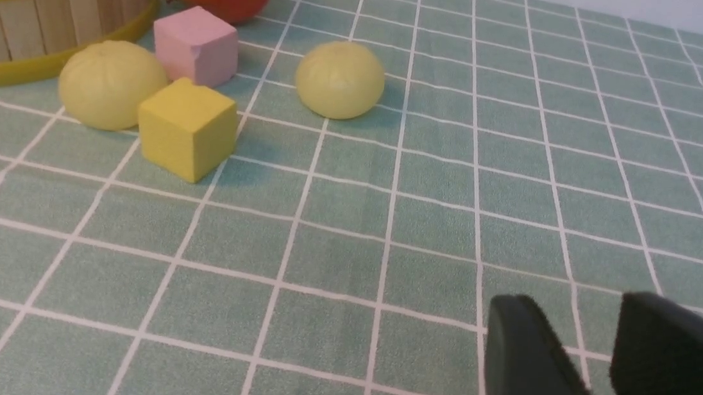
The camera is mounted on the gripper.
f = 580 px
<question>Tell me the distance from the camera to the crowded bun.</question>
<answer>Approximately 30.9 centimetres</answer>
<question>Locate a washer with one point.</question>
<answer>Not in view</answer>
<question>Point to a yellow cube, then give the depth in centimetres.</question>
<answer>(x=186, y=127), 28.5 centimetres</answer>
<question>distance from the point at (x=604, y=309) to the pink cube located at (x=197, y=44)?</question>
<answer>Approximately 26.4 centimetres</answer>
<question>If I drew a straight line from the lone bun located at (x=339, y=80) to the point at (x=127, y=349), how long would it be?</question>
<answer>Approximately 19.0 centimetres</answer>
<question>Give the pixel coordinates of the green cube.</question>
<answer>Green cube not visible</answer>
